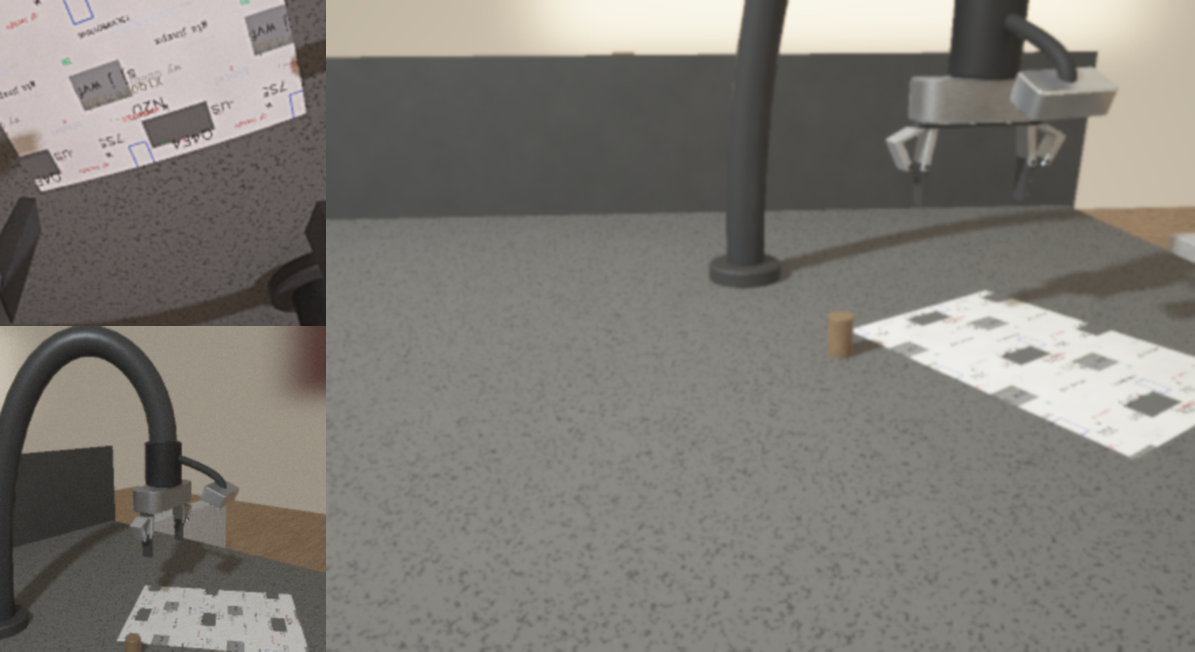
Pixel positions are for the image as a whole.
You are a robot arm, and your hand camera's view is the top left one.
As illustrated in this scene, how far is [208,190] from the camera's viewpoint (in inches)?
11.48

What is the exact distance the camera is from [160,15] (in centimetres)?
20.9

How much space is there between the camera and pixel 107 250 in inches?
13.08

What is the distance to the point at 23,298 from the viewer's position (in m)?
0.39
